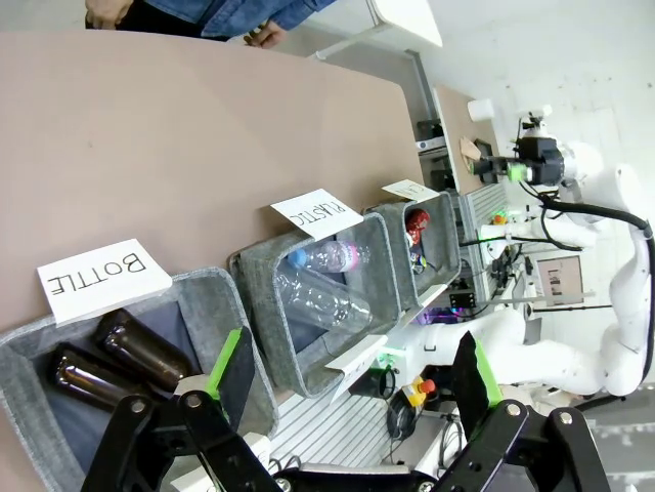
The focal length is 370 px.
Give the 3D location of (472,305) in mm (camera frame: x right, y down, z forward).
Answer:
(811, 305, 1959)

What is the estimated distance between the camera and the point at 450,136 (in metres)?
1.764

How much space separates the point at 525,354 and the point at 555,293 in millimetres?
2211

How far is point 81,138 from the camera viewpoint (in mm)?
367

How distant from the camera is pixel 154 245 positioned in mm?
440

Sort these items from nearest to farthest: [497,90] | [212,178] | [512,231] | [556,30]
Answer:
1. [212,178]
2. [512,231]
3. [556,30]
4. [497,90]

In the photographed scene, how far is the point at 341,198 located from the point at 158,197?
0.386m

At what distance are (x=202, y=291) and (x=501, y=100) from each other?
3352mm

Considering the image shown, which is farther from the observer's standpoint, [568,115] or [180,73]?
[568,115]

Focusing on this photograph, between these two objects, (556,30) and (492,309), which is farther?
(556,30)

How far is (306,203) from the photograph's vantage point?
58.8cm

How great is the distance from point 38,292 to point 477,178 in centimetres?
211.3

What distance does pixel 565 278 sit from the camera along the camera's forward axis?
8.044 feet

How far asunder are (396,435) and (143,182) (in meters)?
1.034

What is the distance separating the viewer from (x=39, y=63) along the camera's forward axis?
314 mm

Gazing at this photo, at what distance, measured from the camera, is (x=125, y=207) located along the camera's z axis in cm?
41.2

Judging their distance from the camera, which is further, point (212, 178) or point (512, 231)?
point (512, 231)

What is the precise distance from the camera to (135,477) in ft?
0.255

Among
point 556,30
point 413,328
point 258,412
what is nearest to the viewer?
point 258,412

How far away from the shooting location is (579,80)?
7.887ft

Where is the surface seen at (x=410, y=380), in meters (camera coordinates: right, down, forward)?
(0.243, 0.377, 1.021)

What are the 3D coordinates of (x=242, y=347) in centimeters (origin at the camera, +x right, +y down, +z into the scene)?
(-3.2, 3.6, 13.3)

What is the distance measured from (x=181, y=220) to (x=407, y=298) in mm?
474
